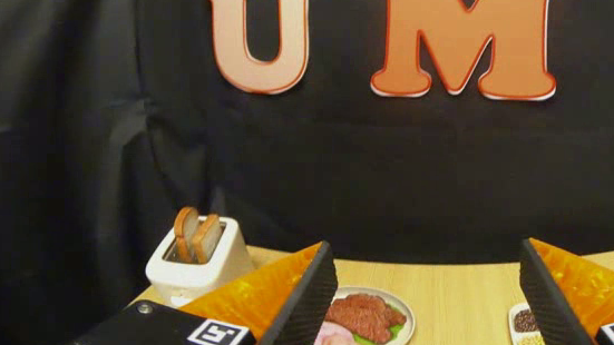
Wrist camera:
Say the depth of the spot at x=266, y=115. ~811 mm
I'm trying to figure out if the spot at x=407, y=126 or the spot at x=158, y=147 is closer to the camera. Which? The spot at x=407, y=126
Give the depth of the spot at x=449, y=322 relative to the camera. ~522 mm
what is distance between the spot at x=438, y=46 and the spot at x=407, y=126 ~187 mm
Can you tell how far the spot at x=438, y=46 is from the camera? ~583 mm
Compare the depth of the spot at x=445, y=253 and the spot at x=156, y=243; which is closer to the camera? The spot at x=445, y=253
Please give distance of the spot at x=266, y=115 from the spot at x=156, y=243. ~570 mm
